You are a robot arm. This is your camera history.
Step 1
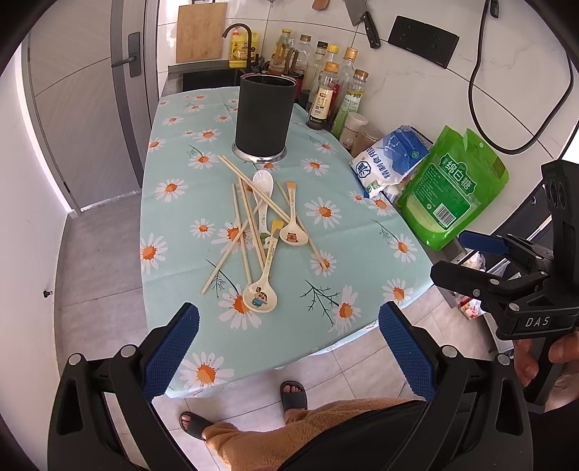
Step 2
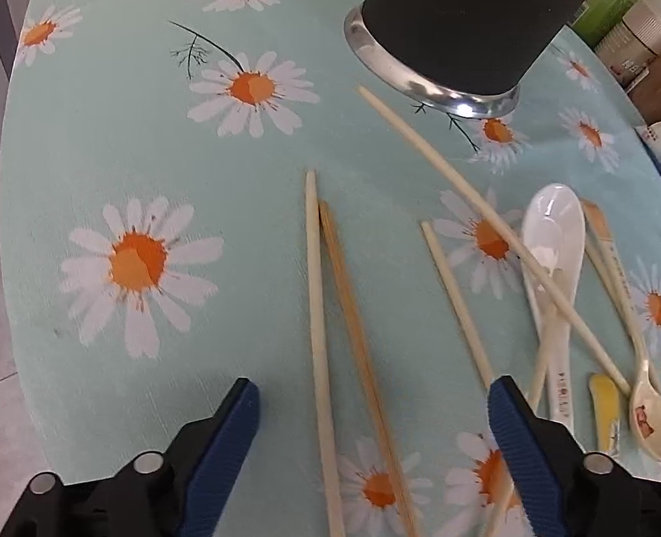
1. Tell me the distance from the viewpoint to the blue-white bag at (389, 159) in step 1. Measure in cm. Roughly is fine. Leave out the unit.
42
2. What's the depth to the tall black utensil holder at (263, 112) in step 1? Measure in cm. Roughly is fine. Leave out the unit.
35
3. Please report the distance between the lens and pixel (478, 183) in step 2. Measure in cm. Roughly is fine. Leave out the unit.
19
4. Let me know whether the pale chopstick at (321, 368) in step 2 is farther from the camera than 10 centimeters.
Yes.
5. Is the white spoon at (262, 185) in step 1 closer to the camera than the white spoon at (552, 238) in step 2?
No.
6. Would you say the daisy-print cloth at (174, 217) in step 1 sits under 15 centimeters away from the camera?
No.
